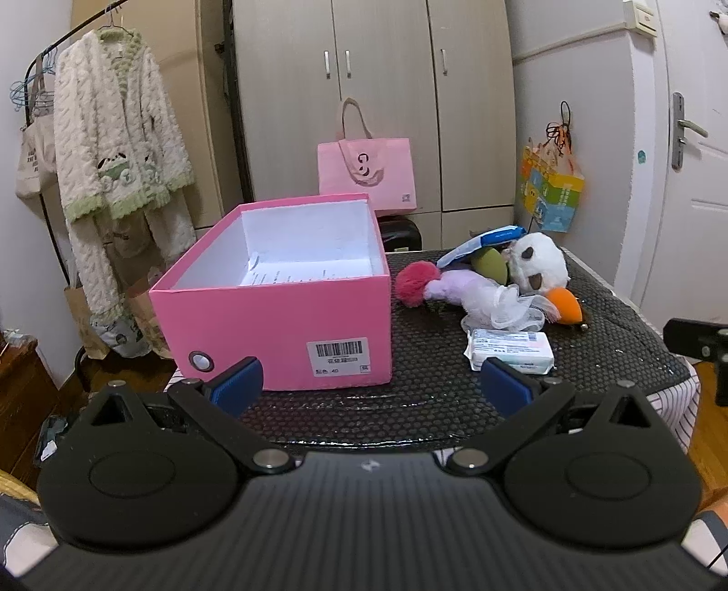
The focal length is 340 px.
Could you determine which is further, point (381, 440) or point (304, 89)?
point (304, 89)

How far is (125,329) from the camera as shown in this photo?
41.39 inches

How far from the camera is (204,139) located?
3.712 ft

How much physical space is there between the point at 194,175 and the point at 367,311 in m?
1.237

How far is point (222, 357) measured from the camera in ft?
0.919

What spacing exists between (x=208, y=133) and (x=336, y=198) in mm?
955

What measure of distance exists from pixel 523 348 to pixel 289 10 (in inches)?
48.80

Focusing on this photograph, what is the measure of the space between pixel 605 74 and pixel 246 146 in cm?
117.9

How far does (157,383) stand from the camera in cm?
118.2

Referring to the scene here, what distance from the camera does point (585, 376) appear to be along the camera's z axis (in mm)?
272

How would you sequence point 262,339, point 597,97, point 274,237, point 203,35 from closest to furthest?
point 262,339
point 274,237
point 597,97
point 203,35

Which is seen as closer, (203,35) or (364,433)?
(364,433)

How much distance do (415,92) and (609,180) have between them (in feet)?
2.395

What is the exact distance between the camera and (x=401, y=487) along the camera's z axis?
0.169ft

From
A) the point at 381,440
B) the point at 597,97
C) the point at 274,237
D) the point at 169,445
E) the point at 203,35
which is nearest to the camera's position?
the point at 169,445

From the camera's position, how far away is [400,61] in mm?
1028

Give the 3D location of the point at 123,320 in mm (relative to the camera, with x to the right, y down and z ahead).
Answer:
(-918, 147, 1031)

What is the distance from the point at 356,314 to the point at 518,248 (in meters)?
0.252

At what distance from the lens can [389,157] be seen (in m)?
1.085

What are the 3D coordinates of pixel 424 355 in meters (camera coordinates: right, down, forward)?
(0.057, 0.075, 0.336)

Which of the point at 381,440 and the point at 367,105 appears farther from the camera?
the point at 367,105

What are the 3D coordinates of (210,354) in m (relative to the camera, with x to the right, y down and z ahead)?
(-0.141, 0.066, 0.279)

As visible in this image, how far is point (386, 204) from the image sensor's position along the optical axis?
3.584ft
